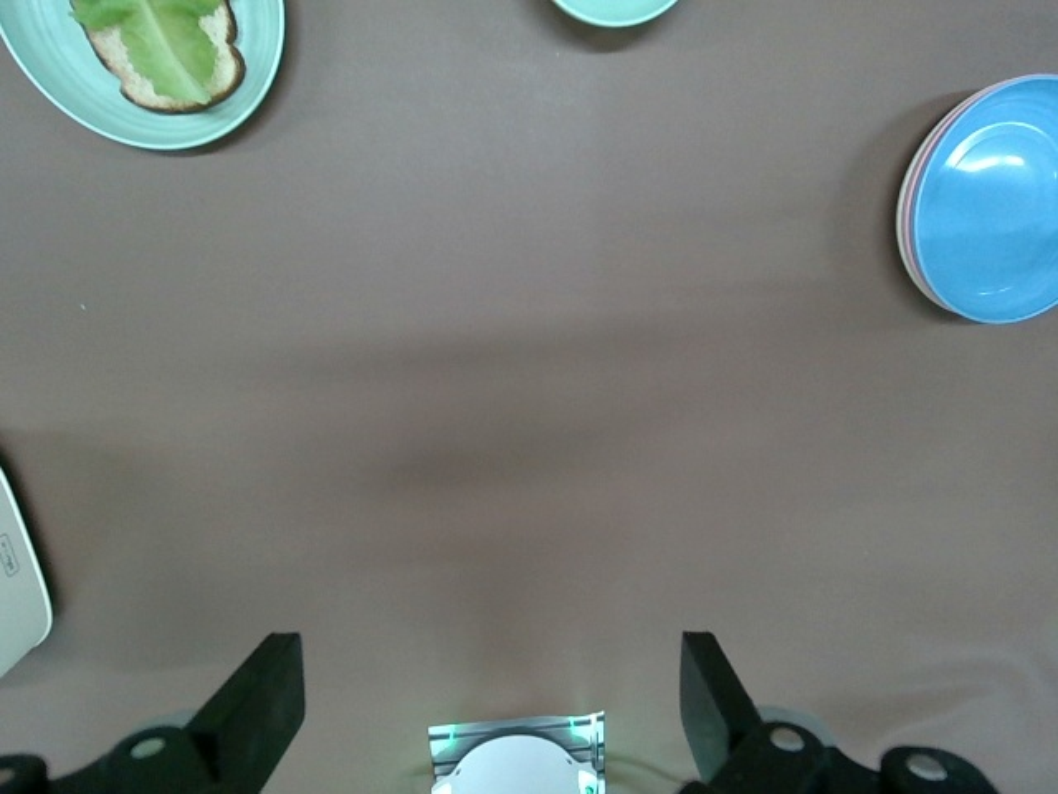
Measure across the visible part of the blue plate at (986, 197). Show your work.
True size ≈ 19.2 cm
Edge pixels: (984, 96), (984, 321)
Size in pixels = 321 - 96 = 225 px
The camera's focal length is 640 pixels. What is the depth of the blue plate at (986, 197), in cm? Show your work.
Depth = focal length · true size / size in pixels = 640 · 19.2 / 225 = 54.6 cm
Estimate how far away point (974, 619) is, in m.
0.710
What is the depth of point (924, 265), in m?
0.561
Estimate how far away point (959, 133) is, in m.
0.528
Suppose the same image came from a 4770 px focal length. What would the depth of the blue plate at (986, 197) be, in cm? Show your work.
Depth = focal length · true size / size in pixels = 4770 · 19.2 / 225 = 407.0 cm
